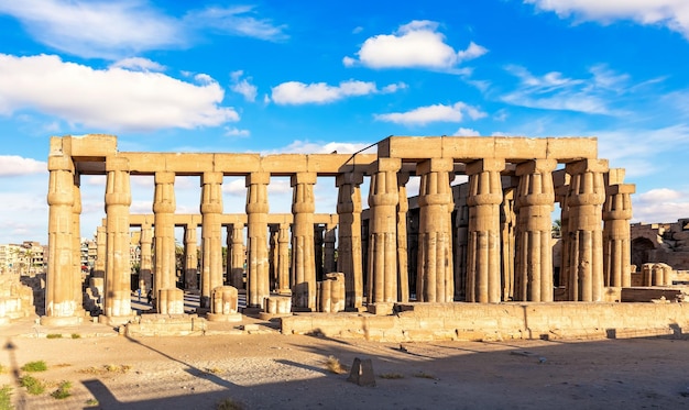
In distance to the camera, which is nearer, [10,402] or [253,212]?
[10,402]

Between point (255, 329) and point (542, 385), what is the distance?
406 inches

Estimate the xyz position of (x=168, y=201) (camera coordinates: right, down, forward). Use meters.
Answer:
(-7.92, -0.15, 27.23)

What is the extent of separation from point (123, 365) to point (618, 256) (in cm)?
2473

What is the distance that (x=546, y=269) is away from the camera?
83.8 feet

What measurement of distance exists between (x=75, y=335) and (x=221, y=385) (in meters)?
9.50

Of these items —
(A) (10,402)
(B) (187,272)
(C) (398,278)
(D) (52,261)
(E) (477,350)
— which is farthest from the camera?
(B) (187,272)

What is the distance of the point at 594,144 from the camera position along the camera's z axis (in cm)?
2594

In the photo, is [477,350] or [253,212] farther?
[253,212]

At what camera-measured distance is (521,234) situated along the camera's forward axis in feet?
86.1

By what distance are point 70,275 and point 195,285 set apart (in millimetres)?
22317

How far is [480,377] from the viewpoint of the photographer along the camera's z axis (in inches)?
587

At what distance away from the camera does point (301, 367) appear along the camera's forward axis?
1510 cm

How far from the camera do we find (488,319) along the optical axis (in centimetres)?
2125

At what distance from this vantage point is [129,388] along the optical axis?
1302 centimetres

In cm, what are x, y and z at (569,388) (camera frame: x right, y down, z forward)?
(505, 412, 1355)

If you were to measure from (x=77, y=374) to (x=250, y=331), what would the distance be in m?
7.03

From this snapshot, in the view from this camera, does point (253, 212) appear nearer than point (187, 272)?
Yes

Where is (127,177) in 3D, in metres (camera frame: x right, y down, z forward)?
(-8.92, -1.13, 24.78)

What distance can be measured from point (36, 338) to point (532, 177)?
20.0 metres

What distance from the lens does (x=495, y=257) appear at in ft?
82.6

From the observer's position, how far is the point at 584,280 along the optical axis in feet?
85.1

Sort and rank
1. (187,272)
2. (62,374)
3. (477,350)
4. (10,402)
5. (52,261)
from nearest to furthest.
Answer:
(10,402), (62,374), (477,350), (52,261), (187,272)
